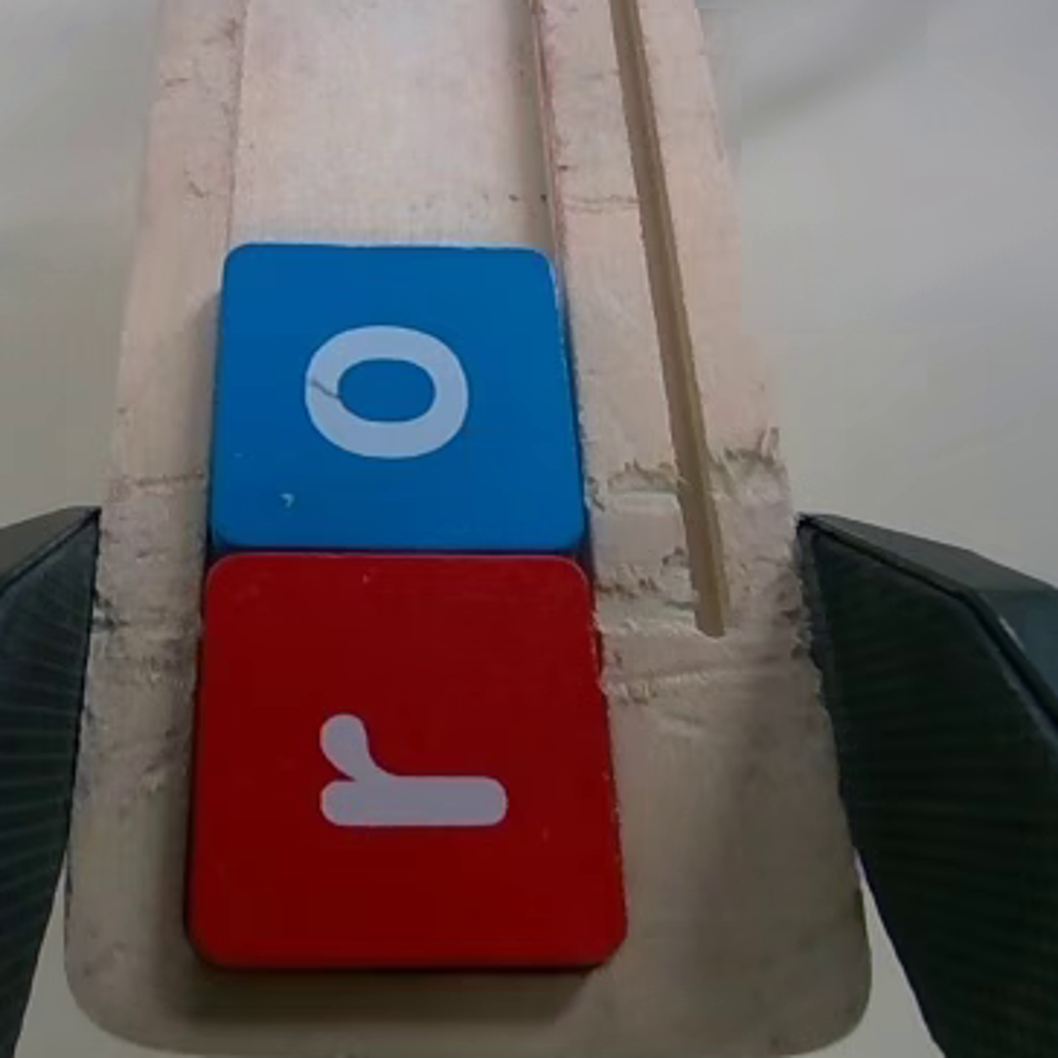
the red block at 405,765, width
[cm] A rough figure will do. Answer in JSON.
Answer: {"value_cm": 3}
